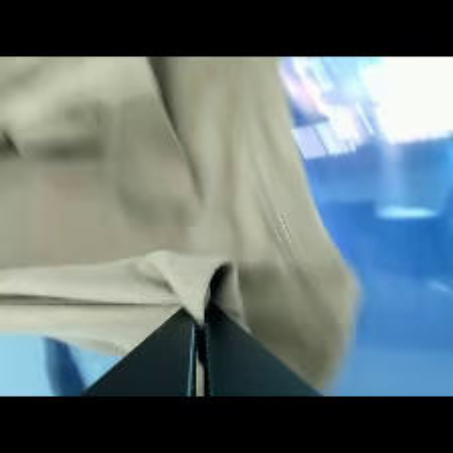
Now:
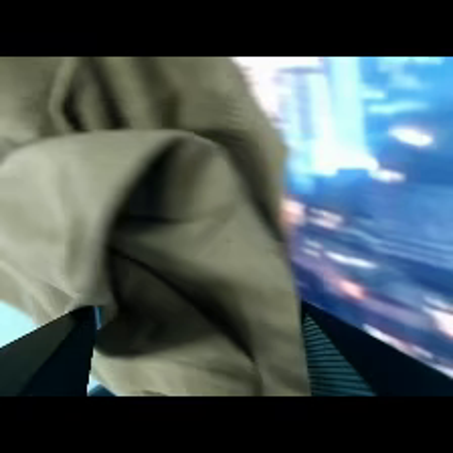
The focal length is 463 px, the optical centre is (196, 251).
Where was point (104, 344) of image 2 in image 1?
moved
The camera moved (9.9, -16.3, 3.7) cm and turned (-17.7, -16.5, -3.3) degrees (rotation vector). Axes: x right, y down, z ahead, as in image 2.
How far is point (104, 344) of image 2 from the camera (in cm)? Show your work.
In image 1: it moved, so can't triangulate
Depth ≈ 19.9 cm
